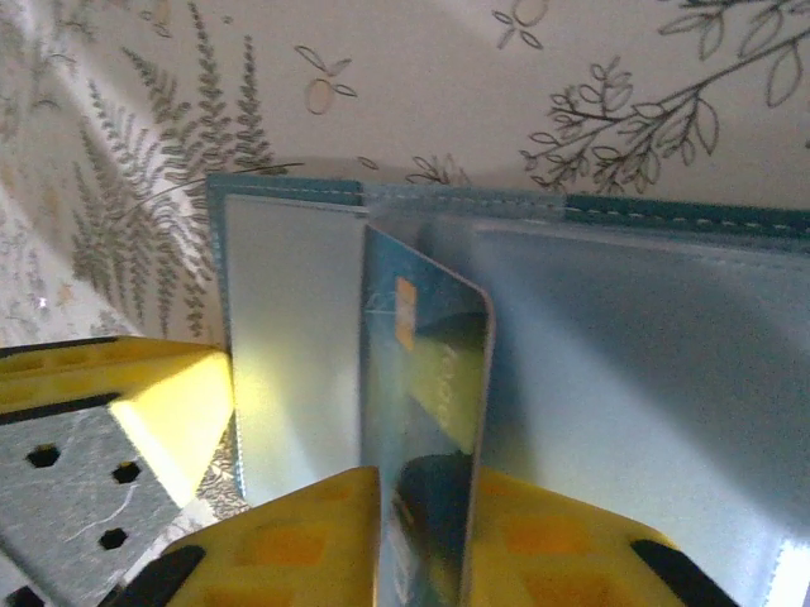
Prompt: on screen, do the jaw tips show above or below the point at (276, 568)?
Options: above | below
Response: above

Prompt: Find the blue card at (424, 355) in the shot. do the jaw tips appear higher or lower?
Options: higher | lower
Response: lower

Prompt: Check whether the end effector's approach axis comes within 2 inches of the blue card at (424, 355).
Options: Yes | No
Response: Yes

